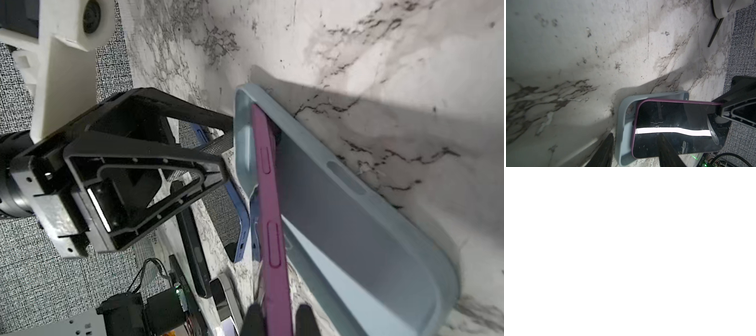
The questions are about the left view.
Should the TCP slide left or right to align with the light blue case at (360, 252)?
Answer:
Should be right.
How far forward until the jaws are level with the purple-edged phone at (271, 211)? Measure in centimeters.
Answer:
3.0 cm or so.
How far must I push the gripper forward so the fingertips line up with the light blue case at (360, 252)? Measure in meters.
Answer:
Roughly 0.042 m.
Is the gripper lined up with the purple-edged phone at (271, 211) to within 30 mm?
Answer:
yep
